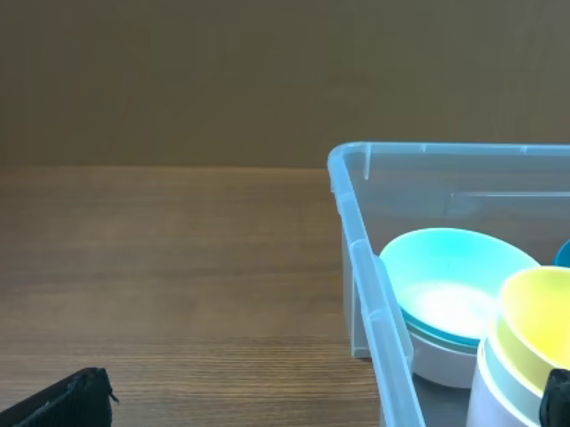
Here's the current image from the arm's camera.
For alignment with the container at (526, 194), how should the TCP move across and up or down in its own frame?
To line the gripper up with the container at (526, 194) in its own frame, it should move 158 millimetres to the right and 58 millimetres down.
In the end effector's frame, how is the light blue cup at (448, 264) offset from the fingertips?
The TCP reaches the light blue cup at (448, 264) after a tool-frame translation of 96 millimetres to the right, 109 millimetres down and 239 millimetres forward.
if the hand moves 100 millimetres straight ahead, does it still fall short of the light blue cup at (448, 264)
yes
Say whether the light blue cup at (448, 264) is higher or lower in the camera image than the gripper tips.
The light blue cup at (448, 264) is higher in the camera image.
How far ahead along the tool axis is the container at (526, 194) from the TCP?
Projected onto the approach axis, the distance from the fingertips to the container at (526, 194) comes to 265 millimetres.
